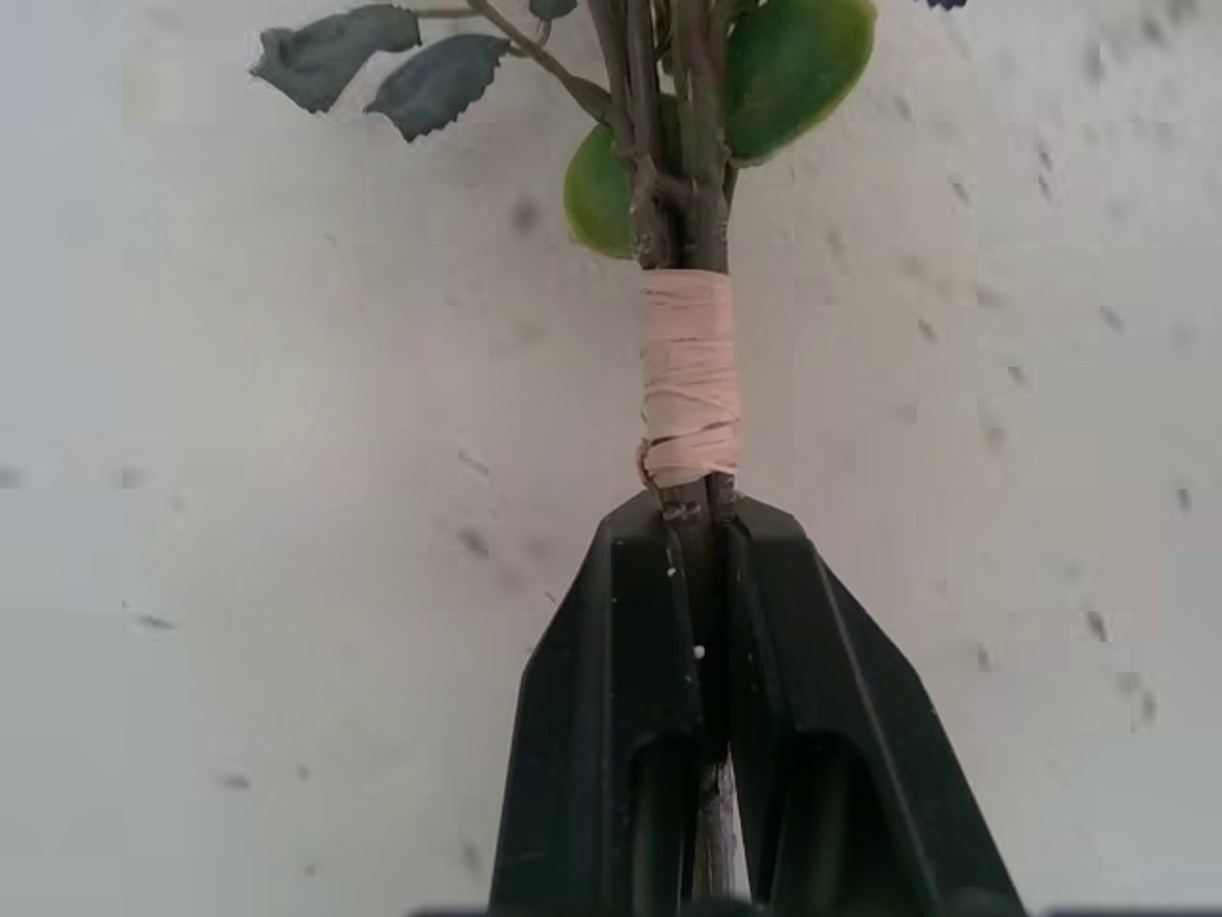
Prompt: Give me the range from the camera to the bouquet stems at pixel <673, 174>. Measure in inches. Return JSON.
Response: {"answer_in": 3.7}

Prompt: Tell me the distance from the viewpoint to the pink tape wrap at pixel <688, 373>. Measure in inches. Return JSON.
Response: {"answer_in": 3.7}

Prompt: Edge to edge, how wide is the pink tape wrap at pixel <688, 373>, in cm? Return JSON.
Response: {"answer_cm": 1.1}

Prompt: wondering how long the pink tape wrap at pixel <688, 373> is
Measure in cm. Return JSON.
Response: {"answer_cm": 2.6}

